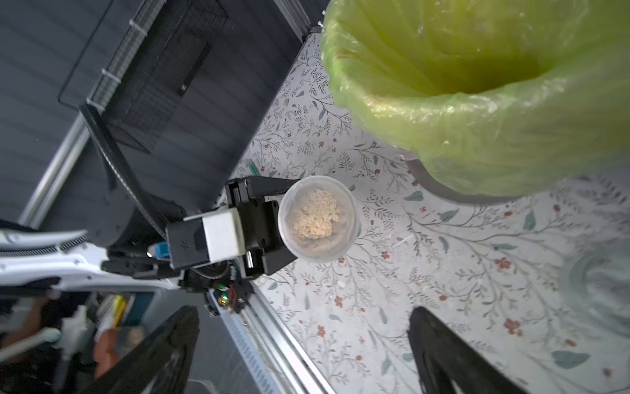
Seen from the camera, the yellow-green bag at (477, 102) lies at a depth of five inches.
The distance between the lens and point (433, 61) is twelve inches.
The distance between the lens and point (371, 92) is seven inches.
Between point (468, 186) and point (204, 262), the one lying at greater depth is point (468, 186).
The z-distance from the camera to point (136, 82) is twenty-one inches.
From where the picture was taken, point (452, 359) is about three inches away.
The yellow-green bag at (477, 102) lies at a distance from point (204, 262) of about eight inches.
